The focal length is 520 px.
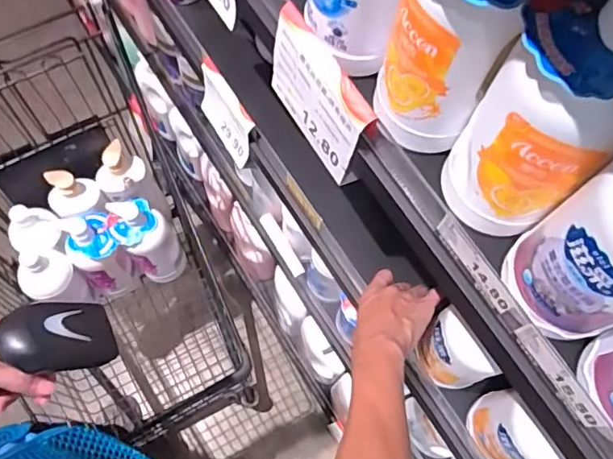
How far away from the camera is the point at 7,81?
84.5 cm

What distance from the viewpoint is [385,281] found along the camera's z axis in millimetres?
646

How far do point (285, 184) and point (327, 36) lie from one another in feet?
1.156

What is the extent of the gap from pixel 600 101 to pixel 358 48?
23.8cm

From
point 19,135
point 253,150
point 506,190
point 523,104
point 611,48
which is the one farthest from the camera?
point 19,135

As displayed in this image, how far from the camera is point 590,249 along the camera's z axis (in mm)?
326

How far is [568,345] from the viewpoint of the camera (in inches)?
16.96

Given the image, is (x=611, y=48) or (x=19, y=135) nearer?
(x=611, y=48)

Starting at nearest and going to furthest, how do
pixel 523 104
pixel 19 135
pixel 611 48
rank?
pixel 611 48 → pixel 523 104 → pixel 19 135

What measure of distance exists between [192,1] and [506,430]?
2.675ft

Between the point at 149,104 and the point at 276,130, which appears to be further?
the point at 149,104

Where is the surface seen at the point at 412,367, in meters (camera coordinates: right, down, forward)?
(0.144, 0.190, 0.698)

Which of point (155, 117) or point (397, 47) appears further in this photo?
point (155, 117)

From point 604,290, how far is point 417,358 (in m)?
0.375

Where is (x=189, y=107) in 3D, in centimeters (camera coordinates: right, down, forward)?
(-27.0, -27.4, 123.7)

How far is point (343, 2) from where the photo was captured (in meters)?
0.445

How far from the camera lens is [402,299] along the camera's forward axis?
0.604m

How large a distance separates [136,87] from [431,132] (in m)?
1.245

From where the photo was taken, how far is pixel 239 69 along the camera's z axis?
93.1cm

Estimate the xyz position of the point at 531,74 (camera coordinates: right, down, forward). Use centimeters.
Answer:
(13.3, -9.0, 32.6)

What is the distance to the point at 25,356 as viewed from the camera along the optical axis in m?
0.440

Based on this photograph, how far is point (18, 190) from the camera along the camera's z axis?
101.6cm

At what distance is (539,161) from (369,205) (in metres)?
0.421
